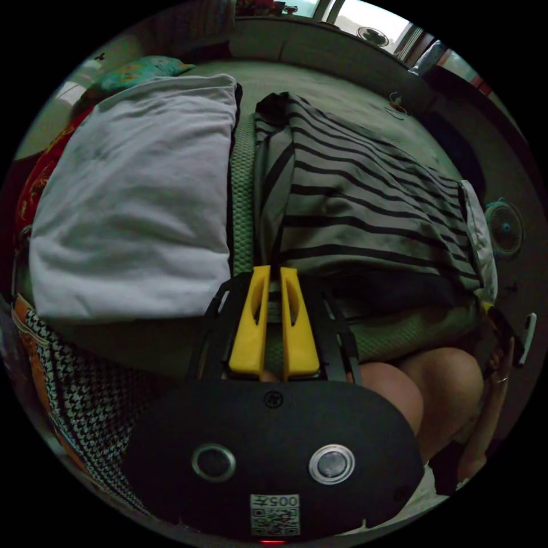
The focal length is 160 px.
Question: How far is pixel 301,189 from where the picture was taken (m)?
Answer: Its depth is about 0.170 metres.

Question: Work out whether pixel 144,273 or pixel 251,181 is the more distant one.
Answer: That would be pixel 251,181.

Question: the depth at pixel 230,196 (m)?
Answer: Looks like 0.179 metres.

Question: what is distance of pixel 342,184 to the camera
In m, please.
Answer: Estimated at 0.184 metres.

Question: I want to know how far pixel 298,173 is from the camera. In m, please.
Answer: Looks like 0.172 metres.

